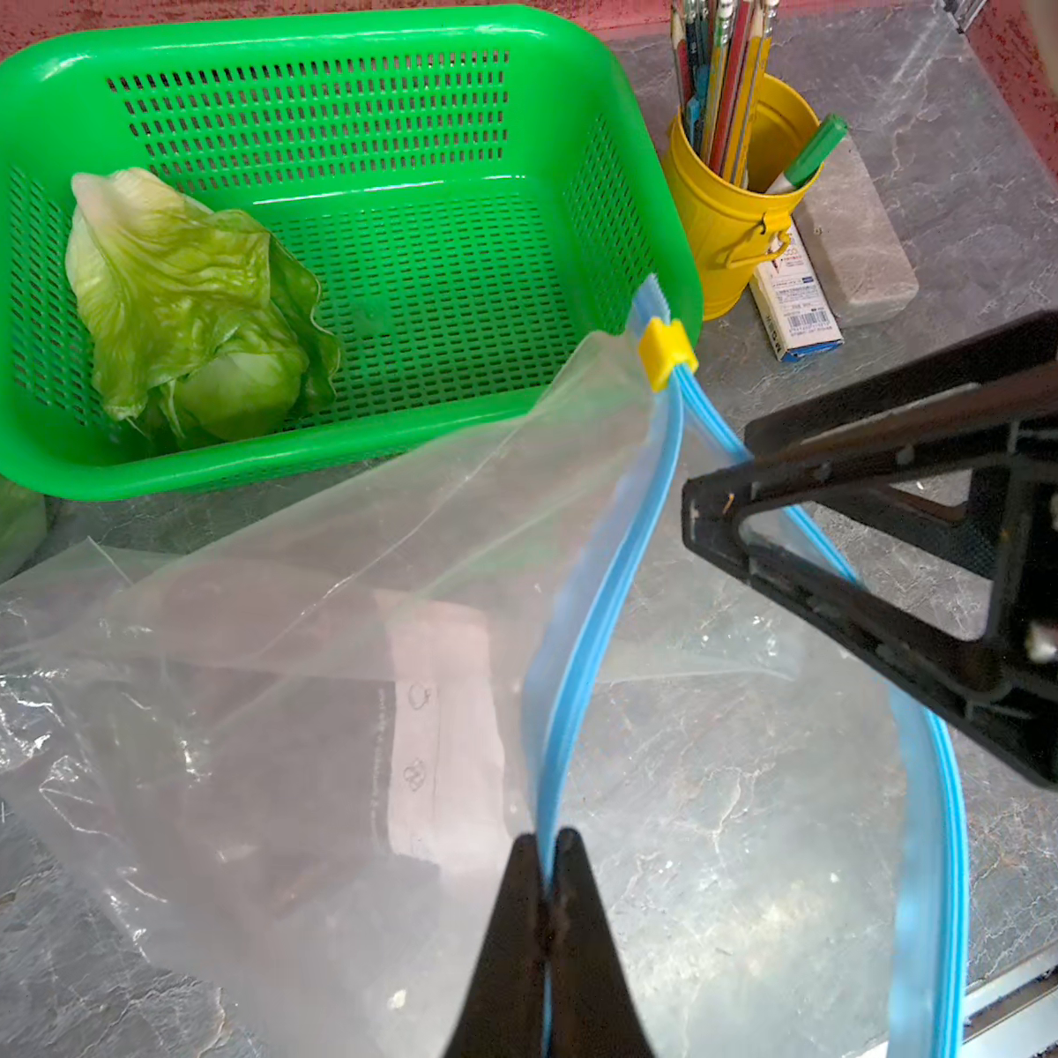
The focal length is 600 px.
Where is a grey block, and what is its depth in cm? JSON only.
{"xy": [853, 239], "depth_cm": 45.2}
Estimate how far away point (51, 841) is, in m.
0.308
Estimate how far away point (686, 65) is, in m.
0.325
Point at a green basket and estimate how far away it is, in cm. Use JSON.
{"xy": [293, 38], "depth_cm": 35.7}
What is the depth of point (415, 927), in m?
0.317
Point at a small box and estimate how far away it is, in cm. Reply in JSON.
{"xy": [799, 302], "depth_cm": 45.1}
